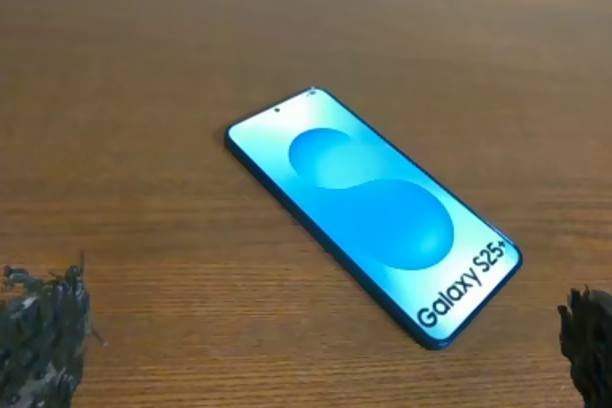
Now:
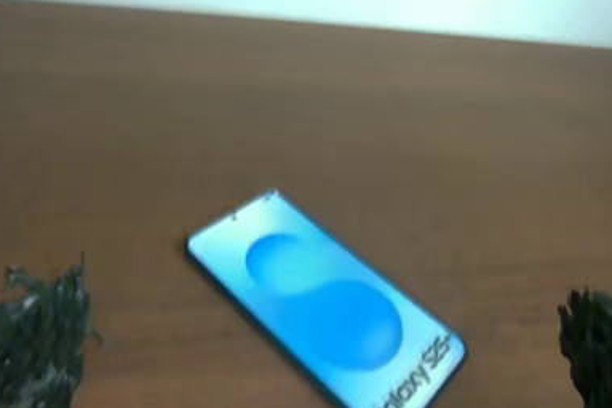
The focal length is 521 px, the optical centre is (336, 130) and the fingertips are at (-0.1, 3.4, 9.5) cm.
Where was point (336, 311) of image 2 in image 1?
[384, 209]
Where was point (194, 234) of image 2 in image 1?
[234, 124]
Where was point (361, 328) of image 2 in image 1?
[410, 228]
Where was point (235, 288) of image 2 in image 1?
[276, 180]
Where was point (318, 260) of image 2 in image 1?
[366, 158]
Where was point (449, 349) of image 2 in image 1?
[503, 254]
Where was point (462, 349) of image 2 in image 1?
[516, 256]
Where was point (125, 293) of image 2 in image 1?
[162, 178]
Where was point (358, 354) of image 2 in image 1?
[406, 253]
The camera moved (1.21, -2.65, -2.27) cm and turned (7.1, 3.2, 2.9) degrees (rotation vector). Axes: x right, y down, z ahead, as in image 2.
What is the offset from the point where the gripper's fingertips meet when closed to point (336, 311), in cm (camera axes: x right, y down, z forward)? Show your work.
In image 1: (384, 209)
Lens distortion: small
With the camera's turn undone = (384, 209) rotated by (-7.1, -3.2, -2.9) degrees = (361, 274)
Shift in y = 274 - 311 = -37 px
Pixels from centre = 274 - 130 = 144 px
Depth = (focal length · move down - pixels from centre · move ahead) / shift = (521 · (-2.65) - 144 · (-2.27)) / (-37) = (-1380.65 - (-326.88)) / (-37) = -1053.77 / (-37) = 28.5 cm
Right of the camera = (x - centre x) · depth / focal length = (336 - 336) · 28.5 / 521 = 0.0 cm
Down from the camera = (y - centre y) · depth / focal length = (311 - 130) · 28.5 / 521 = 9.9 cm
From the fingertips = (right, down, depth) - fingertips = (0.0, 9.9, 28.5) - (-0.1, 3.4, 9.5) = (0.1, 6.5, 19.0) cm
Would closing now pinch that exact spot? no
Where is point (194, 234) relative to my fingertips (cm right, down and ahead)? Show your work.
In image 1: (234, 124)
Lens distortion: small
With the camera's turn undone = (234, 124) rotated by (-7.1, -3.2, -2.9) degrees = (204, 195)
Shift in y = 195 - 234 = -39 px
Pixels from centre = 195 - 130 = 65 px
Depth = (focal length · move down - pixels from centre · move ahead) / shift = (521 · (-2.65) - 65 · (-2.27)) / (-39) = (-1380.65 - (-147.55)) / (-39) = -1233.1 / (-39) = 31.6 cm
Right of the camera = (x - centre x) · depth / focal length = (194 - 336) · 31.6 / 521 = -8.6 cm
Down from the camera = (y - centre y) · depth / focal length = (234 - 130) · 31.6 / 521 = 6.3 cm
From the fingertips = (right, down, depth) - fingertips = (-8.6, 6.3, 31.6) - (-0.1, 3.4, 9.5) = (-8.5, 2.9, 22.1) cm
Would closing now pinch that exact spot? no
